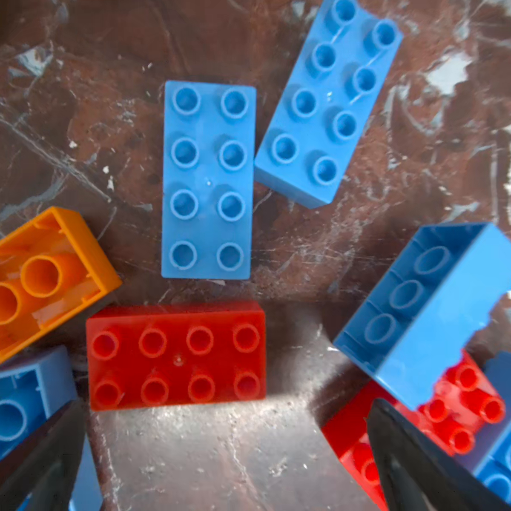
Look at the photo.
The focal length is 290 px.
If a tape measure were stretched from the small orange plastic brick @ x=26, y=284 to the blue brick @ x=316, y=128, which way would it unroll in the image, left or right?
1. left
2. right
2
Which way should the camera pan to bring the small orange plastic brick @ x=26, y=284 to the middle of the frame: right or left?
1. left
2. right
1
